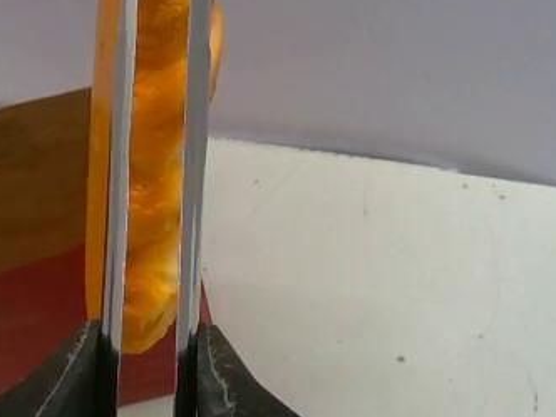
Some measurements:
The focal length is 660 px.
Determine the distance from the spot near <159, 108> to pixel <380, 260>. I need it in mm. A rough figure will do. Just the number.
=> 507
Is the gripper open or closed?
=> Closed around something
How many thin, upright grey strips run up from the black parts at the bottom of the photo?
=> There are two thin grey strips.
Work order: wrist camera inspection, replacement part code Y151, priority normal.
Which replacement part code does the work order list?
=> The work order lists part code Y151.
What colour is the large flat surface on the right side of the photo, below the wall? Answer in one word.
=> White
